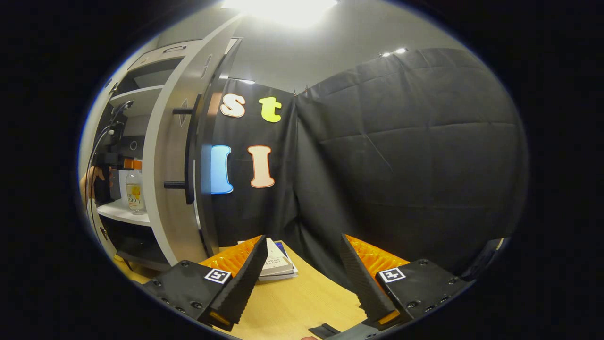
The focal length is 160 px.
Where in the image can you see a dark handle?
(191, 151)

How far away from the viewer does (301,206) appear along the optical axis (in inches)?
41.09

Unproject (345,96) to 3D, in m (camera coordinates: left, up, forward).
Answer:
(-0.283, 0.565, 0.821)

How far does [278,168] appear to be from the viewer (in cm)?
107.0

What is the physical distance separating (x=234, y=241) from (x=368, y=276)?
971 millimetres

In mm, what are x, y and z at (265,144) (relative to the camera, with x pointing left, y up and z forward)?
(252, 232, 1023)

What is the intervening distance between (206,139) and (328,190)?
726 millimetres

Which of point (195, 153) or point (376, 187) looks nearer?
point (195, 153)

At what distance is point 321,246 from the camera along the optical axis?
887mm

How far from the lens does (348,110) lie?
2.629ft

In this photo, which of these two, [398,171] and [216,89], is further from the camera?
[398,171]

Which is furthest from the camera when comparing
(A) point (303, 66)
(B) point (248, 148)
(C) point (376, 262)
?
(A) point (303, 66)

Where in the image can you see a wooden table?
[302, 306]

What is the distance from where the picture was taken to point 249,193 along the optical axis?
2.962 ft

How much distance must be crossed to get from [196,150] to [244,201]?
0.638 m

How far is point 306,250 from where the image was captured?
960 millimetres

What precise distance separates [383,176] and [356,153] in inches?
8.24

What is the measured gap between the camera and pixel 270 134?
3.463ft

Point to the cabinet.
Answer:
(137, 94)

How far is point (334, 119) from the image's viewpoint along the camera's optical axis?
2.906ft
